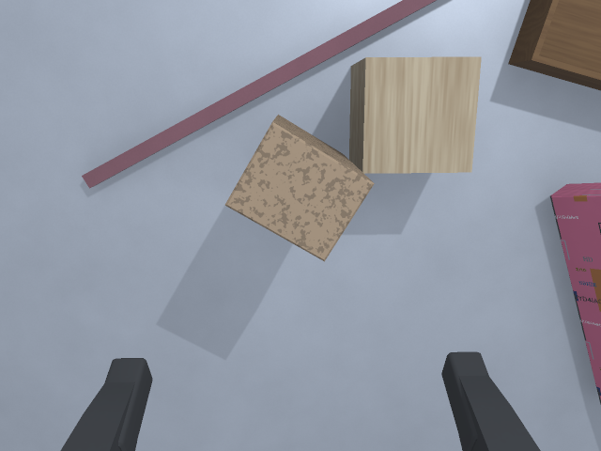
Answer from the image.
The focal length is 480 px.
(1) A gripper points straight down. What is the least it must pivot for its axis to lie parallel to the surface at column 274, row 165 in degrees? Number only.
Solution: 90
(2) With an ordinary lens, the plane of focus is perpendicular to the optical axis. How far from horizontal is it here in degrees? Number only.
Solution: 15
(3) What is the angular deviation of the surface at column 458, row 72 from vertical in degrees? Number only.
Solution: 90
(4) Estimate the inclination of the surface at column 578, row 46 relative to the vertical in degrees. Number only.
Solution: 90
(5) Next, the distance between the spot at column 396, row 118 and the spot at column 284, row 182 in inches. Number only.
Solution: 3.1
